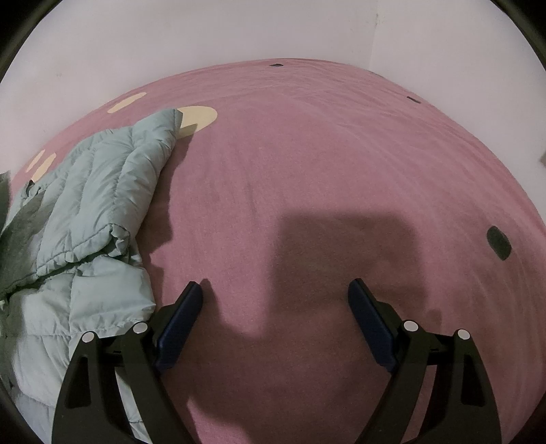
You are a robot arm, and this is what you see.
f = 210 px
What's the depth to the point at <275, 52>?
Looks like 49.5 centimetres.

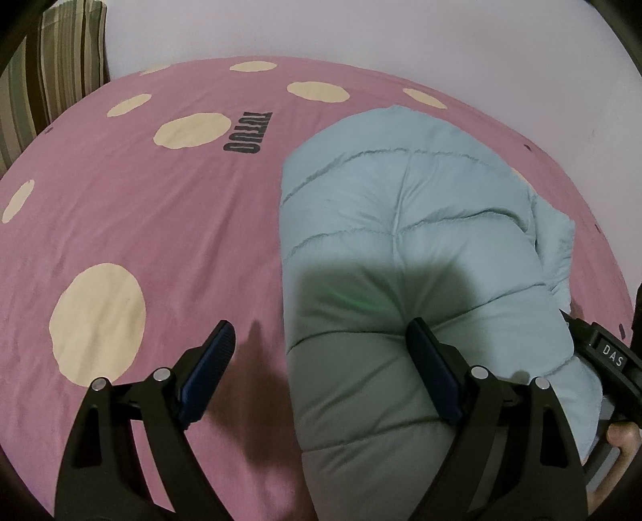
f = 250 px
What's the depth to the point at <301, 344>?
Looks like 10.6 centimetres.

